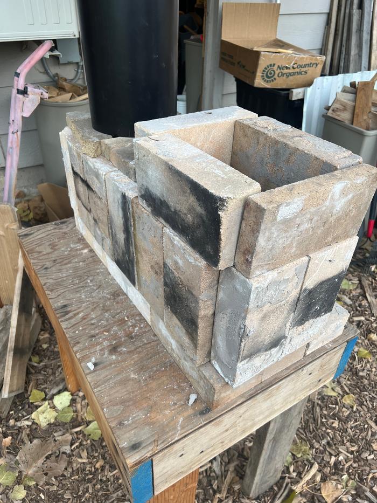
The image puts the soot-stained brick located at <181, 302> at a depth of 94.7 centimeters.
The camera sees the concrete block located at <193, 194> at a depth of 85.0 centimeters.
